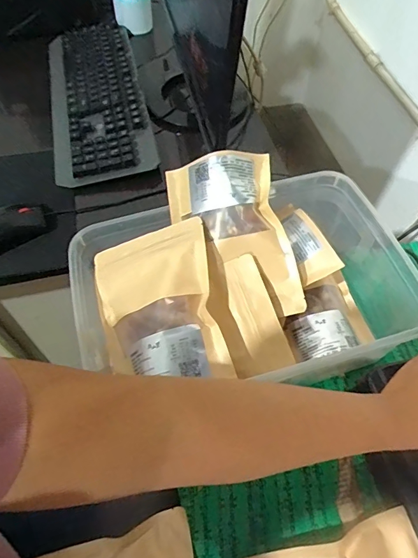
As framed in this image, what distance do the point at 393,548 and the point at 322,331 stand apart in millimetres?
218

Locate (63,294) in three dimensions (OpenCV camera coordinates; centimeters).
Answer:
(-23.7, 2.4, 66.0)

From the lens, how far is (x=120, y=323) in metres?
0.440

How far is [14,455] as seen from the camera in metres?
0.223

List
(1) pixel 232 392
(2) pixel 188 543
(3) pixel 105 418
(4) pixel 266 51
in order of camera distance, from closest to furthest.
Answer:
(3) pixel 105 418 < (1) pixel 232 392 < (2) pixel 188 543 < (4) pixel 266 51

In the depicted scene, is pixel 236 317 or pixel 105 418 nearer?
pixel 105 418

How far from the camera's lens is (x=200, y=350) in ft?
1.293

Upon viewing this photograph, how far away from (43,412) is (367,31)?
1.198 metres

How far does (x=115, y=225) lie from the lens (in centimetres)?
50.3

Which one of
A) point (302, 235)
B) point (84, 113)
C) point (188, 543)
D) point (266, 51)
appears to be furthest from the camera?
point (266, 51)

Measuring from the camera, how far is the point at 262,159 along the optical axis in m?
0.483

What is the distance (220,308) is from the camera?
17.59 inches

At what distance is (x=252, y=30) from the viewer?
3.724ft

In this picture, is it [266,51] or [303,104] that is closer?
[266,51]

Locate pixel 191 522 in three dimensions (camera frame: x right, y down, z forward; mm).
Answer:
(-18, 253, 422)

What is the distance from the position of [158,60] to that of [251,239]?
75.7 centimetres

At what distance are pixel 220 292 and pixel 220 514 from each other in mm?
233

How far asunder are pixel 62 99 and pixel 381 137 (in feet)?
2.575

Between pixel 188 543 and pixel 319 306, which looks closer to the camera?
pixel 188 543

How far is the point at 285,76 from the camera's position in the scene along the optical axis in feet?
4.633

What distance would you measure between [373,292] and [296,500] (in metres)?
0.271

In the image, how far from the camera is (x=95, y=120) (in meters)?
0.701

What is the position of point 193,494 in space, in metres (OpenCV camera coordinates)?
(-0.017, 0.232, 0.437)
